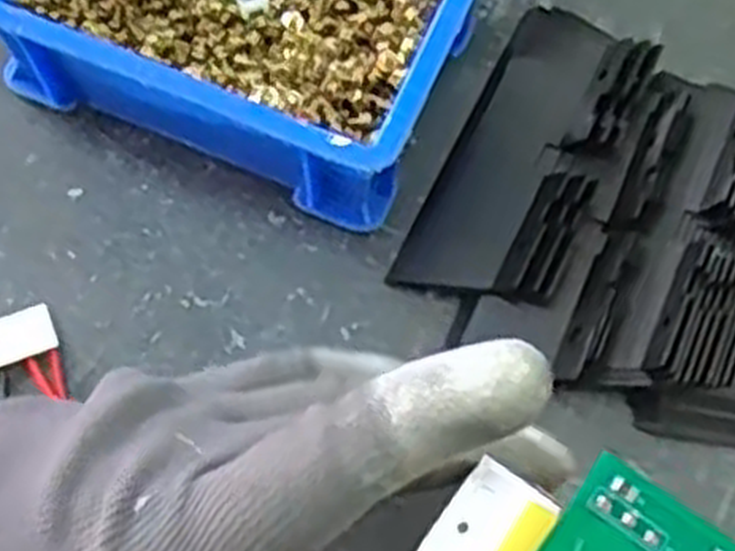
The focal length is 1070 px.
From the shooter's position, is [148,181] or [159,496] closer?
[159,496]

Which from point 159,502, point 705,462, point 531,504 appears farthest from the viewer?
point 705,462

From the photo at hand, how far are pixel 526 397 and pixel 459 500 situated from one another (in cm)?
4.0

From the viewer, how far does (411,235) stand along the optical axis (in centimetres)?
34.9

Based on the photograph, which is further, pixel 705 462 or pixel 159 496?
pixel 705 462

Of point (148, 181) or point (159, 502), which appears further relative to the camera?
point (148, 181)

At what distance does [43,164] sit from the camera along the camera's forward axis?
35.8cm

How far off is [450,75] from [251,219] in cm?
8.8

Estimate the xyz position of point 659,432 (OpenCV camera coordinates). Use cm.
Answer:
(8.8, 4.7, 32.8)

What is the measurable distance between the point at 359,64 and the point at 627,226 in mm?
96

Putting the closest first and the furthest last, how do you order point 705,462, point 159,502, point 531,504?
point 159,502
point 531,504
point 705,462

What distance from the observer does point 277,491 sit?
198 millimetres

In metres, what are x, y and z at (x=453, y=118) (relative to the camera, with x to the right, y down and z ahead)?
(0.029, -0.054, 0.366)

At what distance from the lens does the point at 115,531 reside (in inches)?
7.86

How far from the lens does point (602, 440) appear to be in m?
0.326

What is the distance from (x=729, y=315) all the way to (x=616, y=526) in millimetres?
116

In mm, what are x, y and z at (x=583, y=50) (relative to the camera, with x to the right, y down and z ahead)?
(73, -77, 365)

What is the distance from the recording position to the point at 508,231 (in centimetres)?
34.0

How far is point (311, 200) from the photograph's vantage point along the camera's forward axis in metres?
0.344

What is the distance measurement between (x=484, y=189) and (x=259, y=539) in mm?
179

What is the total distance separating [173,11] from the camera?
14.04 inches

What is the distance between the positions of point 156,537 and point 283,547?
24 millimetres

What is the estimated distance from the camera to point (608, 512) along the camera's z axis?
21.9cm
